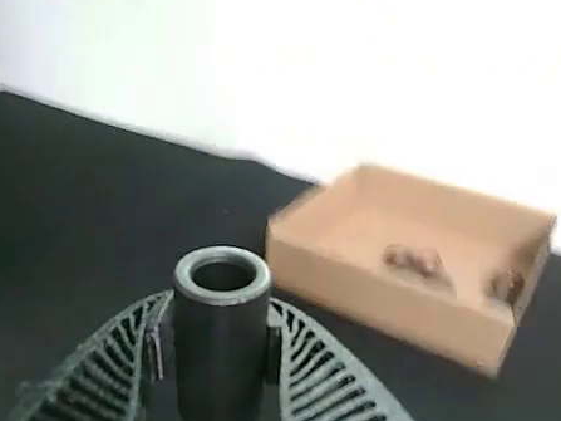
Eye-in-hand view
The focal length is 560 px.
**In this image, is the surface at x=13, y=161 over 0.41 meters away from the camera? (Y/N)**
Y

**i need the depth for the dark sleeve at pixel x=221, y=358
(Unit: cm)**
11.2 centimeters

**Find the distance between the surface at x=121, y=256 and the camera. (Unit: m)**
0.405 meters

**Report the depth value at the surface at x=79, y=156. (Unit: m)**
0.553 meters

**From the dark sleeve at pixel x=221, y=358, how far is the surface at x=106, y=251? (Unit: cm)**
31.8 centimeters

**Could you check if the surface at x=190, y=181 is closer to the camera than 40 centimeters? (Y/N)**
N

